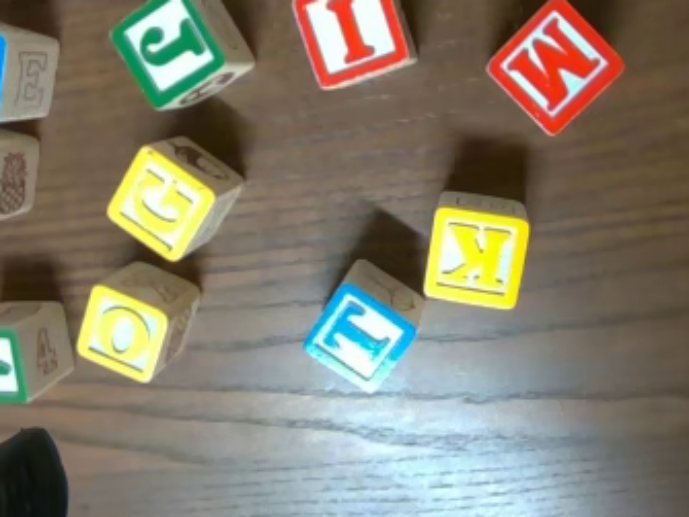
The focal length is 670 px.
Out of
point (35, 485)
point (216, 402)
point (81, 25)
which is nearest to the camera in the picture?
point (35, 485)

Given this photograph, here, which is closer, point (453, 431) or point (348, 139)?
point (348, 139)

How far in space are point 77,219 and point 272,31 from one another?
10.9 cm

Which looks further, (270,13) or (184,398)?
(184,398)

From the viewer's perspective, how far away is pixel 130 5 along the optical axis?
242 millimetres

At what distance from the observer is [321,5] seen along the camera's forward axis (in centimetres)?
20.0

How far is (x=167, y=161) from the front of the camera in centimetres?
22.4

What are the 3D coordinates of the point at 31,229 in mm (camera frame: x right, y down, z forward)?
(-126, -12, 275)

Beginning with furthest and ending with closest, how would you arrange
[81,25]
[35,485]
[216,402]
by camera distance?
[216,402] → [81,25] → [35,485]

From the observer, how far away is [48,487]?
3.78 inches

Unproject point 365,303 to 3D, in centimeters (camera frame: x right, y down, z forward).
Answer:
(0.7, 1.5, 22.3)

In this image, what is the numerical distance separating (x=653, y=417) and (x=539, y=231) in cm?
8.3

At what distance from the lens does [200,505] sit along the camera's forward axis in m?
0.296

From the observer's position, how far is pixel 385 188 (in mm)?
242

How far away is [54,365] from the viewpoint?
0.276m

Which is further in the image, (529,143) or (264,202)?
(264,202)

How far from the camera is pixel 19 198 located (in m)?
0.262

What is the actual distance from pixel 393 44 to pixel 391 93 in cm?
3.4

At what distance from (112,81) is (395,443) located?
7.00 inches

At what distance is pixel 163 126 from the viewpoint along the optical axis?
25.3 cm

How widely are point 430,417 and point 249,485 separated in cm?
8.4

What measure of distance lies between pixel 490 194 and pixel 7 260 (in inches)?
7.77

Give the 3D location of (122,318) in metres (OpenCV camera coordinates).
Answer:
(-0.079, 0.021, 0.243)
